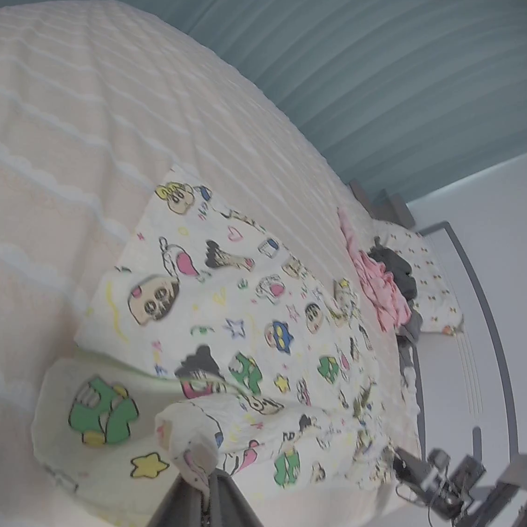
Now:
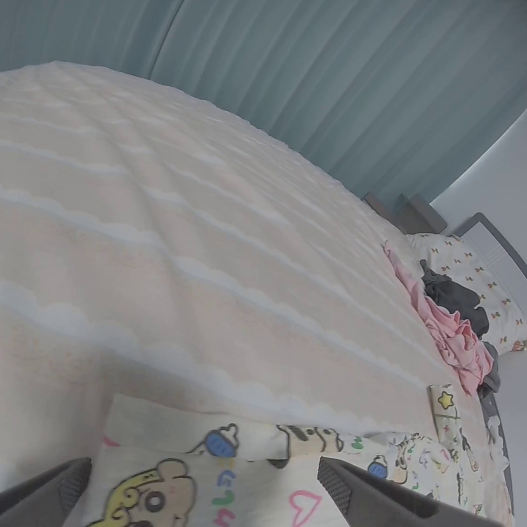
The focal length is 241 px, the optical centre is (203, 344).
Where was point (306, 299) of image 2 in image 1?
[255, 187]
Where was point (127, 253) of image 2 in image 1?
[176, 134]
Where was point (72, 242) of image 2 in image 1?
[155, 122]
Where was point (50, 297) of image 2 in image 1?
[149, 135]
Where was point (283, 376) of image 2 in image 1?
[233, 199]
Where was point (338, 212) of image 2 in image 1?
[306, 171]
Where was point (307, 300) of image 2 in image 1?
[255, 188]
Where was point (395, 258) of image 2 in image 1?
[344, 217]
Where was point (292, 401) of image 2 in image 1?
[235, 206]
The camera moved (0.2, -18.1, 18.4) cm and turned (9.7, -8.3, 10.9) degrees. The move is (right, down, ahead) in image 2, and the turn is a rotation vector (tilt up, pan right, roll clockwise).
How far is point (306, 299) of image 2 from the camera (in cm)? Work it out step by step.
Match in image 1: (255, 187)
Lens distortion: too large to triangulate
Depth by eye ~ 21.0 cm
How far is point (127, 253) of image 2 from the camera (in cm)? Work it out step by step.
Match in image 1: (176, 134)
Lens distortion: too large to triangulate
Depth by eye ~ 14.3 cm
